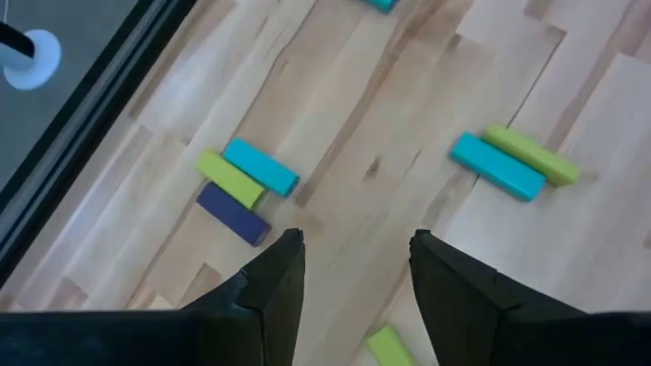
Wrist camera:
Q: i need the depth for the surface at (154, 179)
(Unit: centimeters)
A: About 34.8 cm
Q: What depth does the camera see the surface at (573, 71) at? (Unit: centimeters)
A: About 29.1 cm
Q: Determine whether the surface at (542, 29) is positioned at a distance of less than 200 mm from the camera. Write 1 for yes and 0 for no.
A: 0
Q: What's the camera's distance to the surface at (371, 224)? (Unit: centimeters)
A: About 30.1 cm
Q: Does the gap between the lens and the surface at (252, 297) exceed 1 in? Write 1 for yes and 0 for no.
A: 1
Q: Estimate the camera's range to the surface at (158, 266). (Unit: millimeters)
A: About 331 mm
